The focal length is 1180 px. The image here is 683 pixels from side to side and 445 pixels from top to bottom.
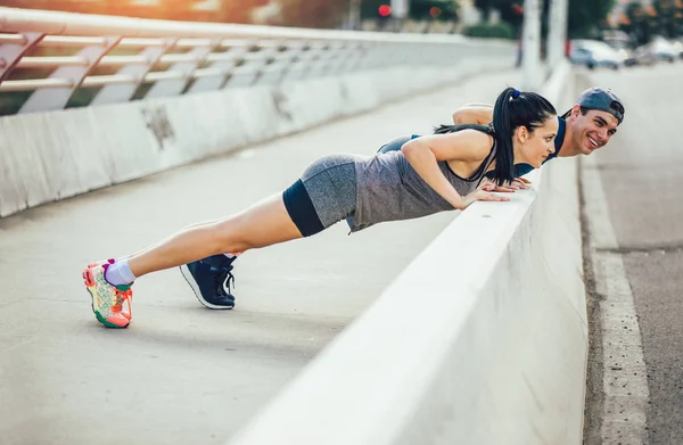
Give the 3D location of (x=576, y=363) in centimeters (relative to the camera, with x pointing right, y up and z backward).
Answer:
(92, -55, -464)

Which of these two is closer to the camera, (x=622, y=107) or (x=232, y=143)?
(x=622, y=107)

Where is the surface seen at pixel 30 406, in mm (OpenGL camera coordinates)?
(-1074, -636, -4078)

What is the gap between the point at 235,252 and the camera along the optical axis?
5.44 meters

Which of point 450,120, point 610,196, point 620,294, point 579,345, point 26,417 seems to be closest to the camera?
point 26,417

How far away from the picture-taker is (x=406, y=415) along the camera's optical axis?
7.41ft

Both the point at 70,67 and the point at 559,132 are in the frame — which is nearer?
the point at 559,132

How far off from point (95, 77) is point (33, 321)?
5.42 meters

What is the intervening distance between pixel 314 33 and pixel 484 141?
15003mm

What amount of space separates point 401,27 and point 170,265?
4645 centimetres

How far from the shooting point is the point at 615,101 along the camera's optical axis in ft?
19.2

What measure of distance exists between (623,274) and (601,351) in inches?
87.0

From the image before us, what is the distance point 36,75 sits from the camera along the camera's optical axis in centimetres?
2089

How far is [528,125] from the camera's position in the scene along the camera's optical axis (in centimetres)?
524

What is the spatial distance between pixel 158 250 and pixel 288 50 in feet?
44.6

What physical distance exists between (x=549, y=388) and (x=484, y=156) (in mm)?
1577

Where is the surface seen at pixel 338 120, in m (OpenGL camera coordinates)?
(-0.05, 1.78, -20.48)

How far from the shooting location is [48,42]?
9047 millimetres

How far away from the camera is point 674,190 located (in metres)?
12.3

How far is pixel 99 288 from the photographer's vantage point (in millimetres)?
5254

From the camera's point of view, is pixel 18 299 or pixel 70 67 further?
pixel 70 67

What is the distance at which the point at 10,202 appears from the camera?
337 inches

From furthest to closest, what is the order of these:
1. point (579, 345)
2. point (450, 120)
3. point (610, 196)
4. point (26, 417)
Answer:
point (450, 120), point (610, 196), point (579, 345), point (26, 417)
